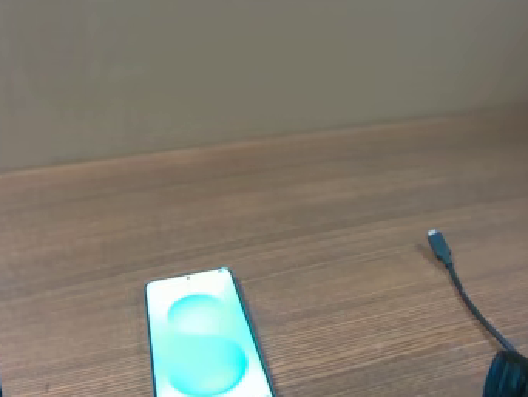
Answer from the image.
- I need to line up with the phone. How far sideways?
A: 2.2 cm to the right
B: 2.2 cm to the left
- B
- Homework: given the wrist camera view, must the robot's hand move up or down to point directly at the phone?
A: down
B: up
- A
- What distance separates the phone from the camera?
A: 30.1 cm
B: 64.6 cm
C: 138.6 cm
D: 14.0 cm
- A
